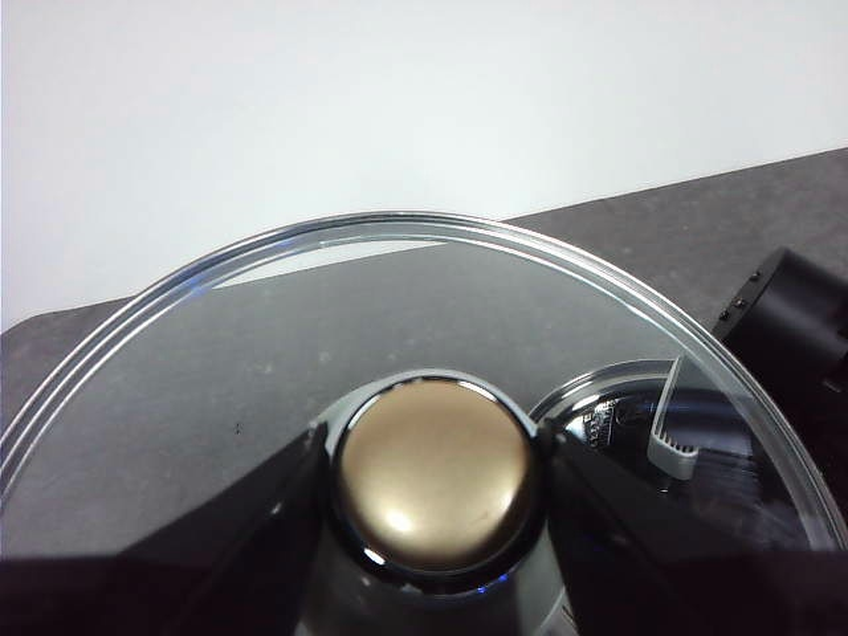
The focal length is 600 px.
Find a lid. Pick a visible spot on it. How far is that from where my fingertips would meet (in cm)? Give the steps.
Where the fingertips would meet: pixel (433, 440), depth: about 13.3 cm
Lid: pixel (228, 361), depth: about 71.6 cm
Ahead = object depth - fingertip depth = 71.6 - 13.3 = 58.3 cm
Right of the fingertips: about -24.4 cm
Down from the fingertips: about 2.3 cm
Distance = sqrt(ahead^2 + right^2 + down^2) = sqrt(58.3^2 + (-24.4)^2 + 2.3^2) = 63.2 cm
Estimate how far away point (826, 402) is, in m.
0.245
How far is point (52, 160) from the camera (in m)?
0.728
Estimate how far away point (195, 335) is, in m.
0.769
